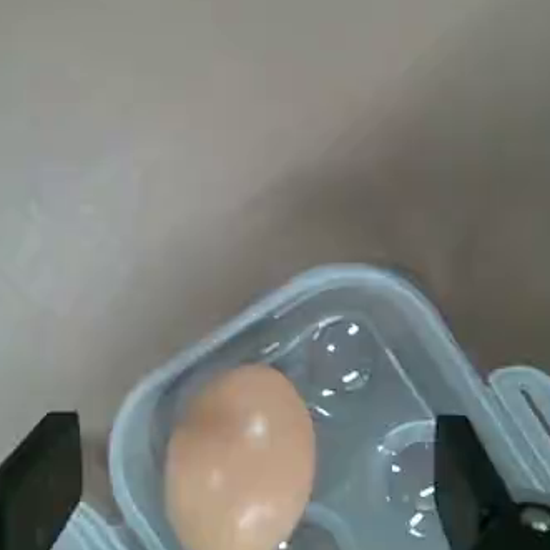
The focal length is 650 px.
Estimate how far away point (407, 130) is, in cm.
20.8
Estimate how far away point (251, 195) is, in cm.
20.7
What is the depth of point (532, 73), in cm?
20.8
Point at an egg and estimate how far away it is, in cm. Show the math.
Location: (238, 467)
Edge pixels: (165, 467), (314, 467)
Apparent span = 314 - 165 = 149 px
Real span: about 4.3 cm
Distance = focal length * real span / apparent span = 650 * 4.3 / 149 = 18.8 cm
